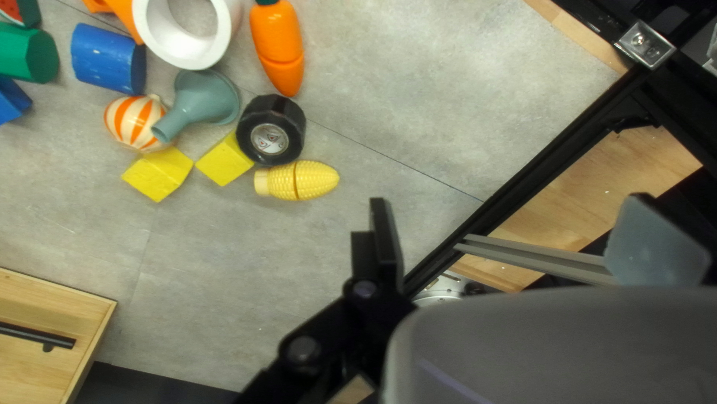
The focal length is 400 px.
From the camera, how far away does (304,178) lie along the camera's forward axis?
14.27 inches

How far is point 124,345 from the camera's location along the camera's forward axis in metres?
0.652

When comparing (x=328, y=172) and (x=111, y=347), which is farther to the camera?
(x=111, y=347)

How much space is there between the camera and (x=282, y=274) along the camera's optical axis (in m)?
0.512

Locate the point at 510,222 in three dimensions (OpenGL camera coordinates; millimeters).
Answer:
(165, -19, -429)

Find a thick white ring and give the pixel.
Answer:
(186, 37)

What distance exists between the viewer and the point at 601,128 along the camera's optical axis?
331 mm

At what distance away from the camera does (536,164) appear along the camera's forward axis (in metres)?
0.371

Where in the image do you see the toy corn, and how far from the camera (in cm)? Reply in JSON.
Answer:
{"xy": [296, 180], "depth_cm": 36.2}

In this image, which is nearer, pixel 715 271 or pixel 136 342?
pixel 715 271

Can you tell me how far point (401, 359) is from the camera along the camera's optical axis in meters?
0.073

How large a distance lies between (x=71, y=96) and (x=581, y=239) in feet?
1.704

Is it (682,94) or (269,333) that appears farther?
(269,333)

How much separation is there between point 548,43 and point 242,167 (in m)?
0.265

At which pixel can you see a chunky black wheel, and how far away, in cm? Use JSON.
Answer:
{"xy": [272, 130], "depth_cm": 32.9}

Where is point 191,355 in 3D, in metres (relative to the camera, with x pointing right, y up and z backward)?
(-0.274, -0.250, -0.669)

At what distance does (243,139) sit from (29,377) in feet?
1.336

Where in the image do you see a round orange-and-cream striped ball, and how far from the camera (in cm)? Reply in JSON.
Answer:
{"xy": [135, 121], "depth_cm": 30.9}

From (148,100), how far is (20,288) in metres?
0.379

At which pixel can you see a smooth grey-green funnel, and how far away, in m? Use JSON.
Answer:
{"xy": [205, 101], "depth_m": 0.321}

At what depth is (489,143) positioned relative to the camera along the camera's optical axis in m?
0.368

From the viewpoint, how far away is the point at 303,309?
0.567 m
